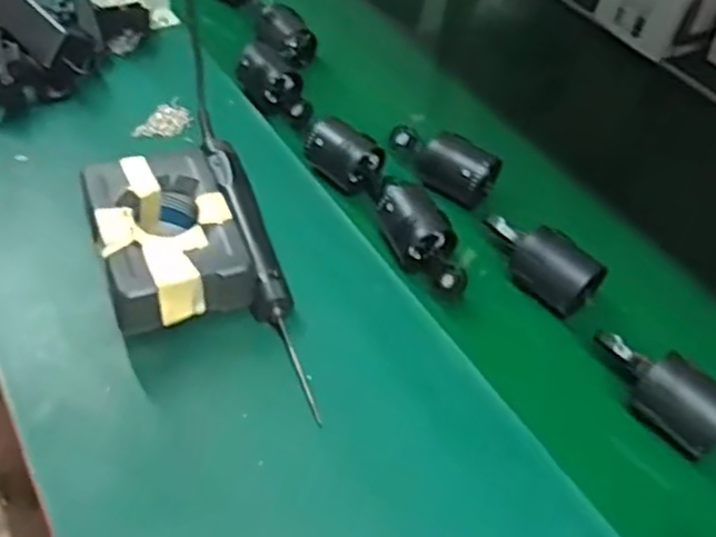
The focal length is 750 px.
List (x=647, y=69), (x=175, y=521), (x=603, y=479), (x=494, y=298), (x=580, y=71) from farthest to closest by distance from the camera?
(x=580, y=71) → (x=647, y=69) → (x=494, y=298) → (x=603, y=479) → (x=175, y=521)

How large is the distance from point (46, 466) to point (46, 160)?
35.1 cm

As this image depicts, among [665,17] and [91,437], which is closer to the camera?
[91,437]

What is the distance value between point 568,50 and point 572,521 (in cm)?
90.0

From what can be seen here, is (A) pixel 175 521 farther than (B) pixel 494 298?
No

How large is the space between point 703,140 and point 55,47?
825 millimetres

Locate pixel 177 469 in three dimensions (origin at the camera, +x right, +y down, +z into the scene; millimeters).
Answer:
(-135, 150, 553)

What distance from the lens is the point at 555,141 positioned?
4.367 feet

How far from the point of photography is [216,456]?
22.12 inches

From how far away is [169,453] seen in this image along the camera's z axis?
1.838 feet

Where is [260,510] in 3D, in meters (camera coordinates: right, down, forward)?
(-0.070, 0.174, 0.539)

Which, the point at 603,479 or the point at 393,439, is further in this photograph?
the point at 603,479

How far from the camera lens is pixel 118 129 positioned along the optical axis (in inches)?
31.00

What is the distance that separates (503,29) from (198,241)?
90.1 centimetres

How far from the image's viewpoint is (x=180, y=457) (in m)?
0.56

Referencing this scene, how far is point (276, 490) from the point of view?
1.792ft

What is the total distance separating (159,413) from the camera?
1.893 feet

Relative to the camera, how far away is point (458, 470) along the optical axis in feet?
1.85

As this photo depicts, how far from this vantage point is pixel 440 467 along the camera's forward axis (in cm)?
56.5

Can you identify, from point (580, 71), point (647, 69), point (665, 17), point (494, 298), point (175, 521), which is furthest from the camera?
point (580, 71)

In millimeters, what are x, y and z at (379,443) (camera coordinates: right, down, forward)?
(15, 131, 574)

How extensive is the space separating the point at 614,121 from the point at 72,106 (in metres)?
0.81

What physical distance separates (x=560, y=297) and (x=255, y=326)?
0.877ft
